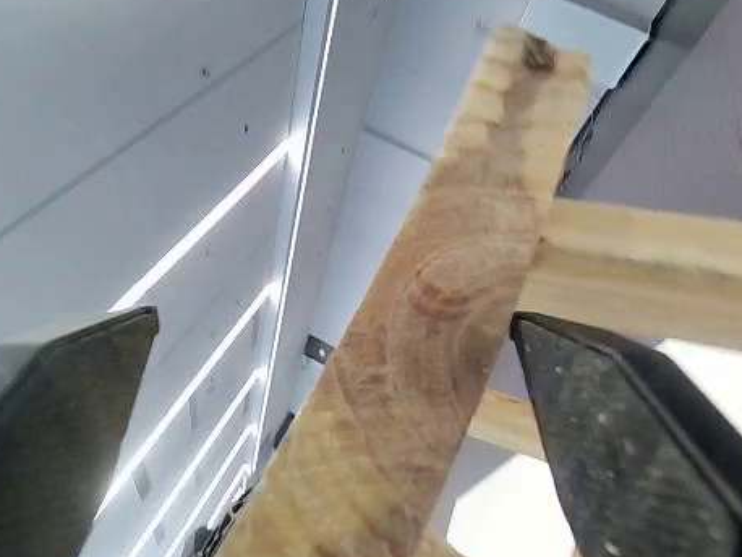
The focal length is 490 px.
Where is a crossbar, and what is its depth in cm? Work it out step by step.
Position in the image: (699, 277)
Edges: (688, 340), (710, 217)
Apparent span = √((710 − 688)² + (340 − 217)²) = 125 px
Actual span ≈ 3.2 cm
Distance = focal length × actual span / apparent span = 490 × 3.2 / 125 = 12.5 cm
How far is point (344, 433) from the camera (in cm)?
8.7
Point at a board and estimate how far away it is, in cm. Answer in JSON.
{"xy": [422, 358], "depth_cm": 9.5}
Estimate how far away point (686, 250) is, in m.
0.120
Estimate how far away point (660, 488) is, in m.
0.059
